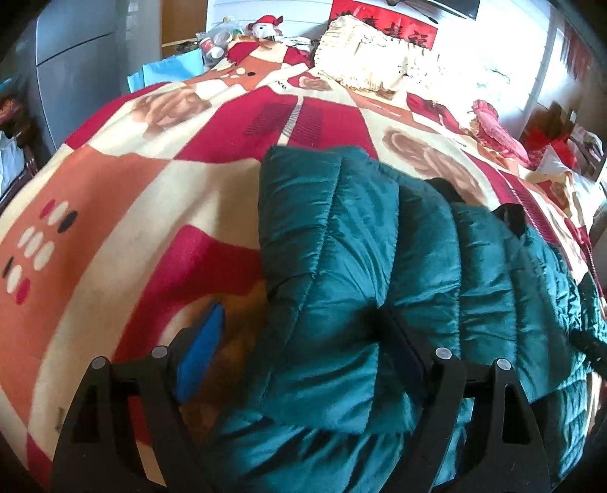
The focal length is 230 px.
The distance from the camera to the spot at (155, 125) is 292 millimeters.
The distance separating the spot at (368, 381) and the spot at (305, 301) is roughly 47 millimeters.
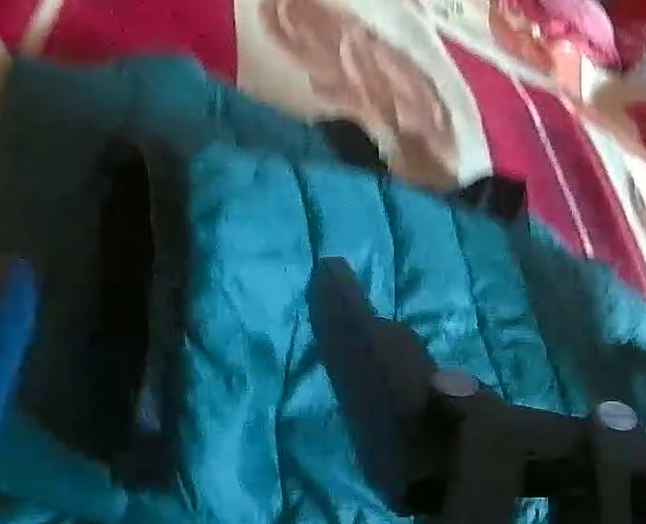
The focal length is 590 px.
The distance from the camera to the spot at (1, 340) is 87 millimeters.
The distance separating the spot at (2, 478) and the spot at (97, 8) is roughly 282 millimeters.
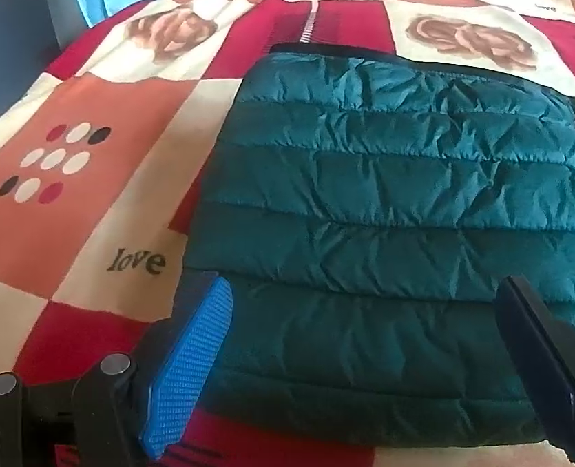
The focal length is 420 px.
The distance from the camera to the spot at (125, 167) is 408 millimeters.
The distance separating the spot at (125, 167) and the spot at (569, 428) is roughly 422 millimeters.
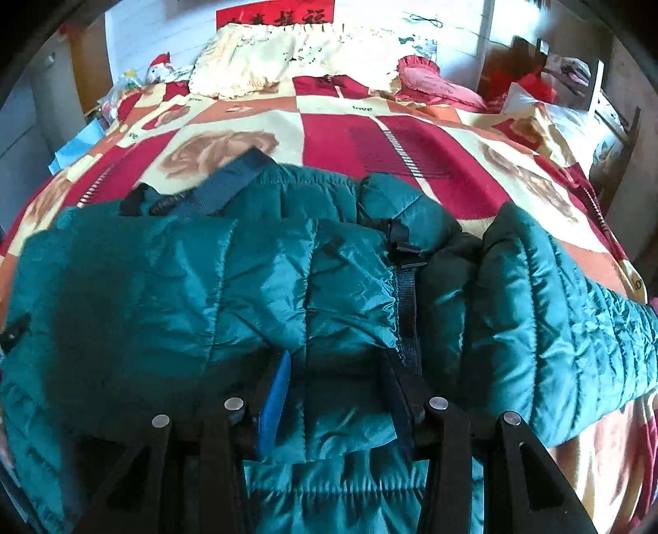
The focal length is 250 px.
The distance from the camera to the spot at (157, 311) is 109 millimeters.
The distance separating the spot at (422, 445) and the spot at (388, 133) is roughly 413 millimeters.
